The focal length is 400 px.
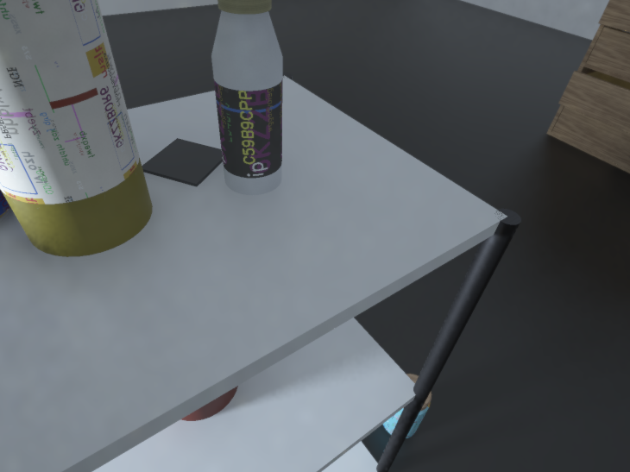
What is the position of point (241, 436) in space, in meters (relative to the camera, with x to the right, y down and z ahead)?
(-0.077, 0.207, 0.419)

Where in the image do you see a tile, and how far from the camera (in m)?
[185, 162], 0.313 m

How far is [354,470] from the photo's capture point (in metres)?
0.641

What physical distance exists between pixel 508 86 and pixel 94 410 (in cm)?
212.5

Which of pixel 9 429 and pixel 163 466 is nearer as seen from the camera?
pixel 9 429

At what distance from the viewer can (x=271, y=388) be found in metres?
0.458

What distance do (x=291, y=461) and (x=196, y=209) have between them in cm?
28.0

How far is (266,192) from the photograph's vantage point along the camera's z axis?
0.294m

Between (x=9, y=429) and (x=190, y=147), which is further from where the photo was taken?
(x=190, y=147)

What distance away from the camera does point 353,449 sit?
0.664m

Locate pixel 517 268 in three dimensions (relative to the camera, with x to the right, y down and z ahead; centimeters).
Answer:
(50.0, 8.0, 101.2)

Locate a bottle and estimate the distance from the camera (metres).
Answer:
(248, 85), 0.237 metres

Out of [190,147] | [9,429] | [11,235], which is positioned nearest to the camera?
[9,429]

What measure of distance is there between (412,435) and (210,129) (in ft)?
1.982

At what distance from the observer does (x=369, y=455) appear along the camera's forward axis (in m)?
0.660

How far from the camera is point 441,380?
77.9cm

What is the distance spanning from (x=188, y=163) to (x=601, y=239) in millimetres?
1192

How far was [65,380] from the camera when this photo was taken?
0.598ft

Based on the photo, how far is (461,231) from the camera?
10.87 inches
